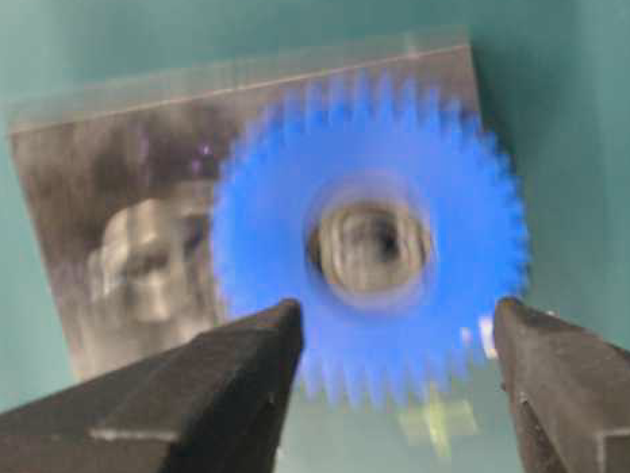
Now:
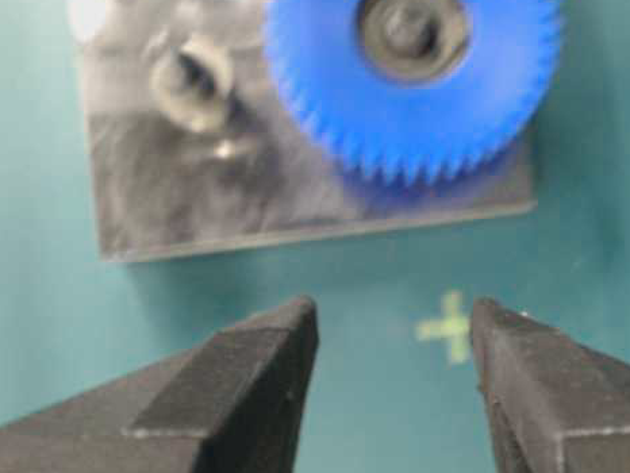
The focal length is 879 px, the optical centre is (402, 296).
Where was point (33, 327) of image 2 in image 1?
hidden
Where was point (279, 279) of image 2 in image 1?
hidden
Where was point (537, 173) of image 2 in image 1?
hidden
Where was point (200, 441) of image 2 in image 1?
on the gripper
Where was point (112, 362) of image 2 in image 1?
hidden
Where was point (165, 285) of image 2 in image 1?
hidden
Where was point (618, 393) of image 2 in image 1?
on the gripper
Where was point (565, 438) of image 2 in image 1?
on the gripper
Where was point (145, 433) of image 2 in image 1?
on the gripper
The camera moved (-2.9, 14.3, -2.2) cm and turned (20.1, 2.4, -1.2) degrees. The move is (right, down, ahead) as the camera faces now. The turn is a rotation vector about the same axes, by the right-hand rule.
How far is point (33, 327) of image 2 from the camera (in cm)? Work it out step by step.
Same point in image 1: hidden, so can't triangulate
Depth ≈ 30.8 cm
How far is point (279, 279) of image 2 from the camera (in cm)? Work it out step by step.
Same point in image 1: hidden, so can't triangulate
Depth ≈ 31.2 cm
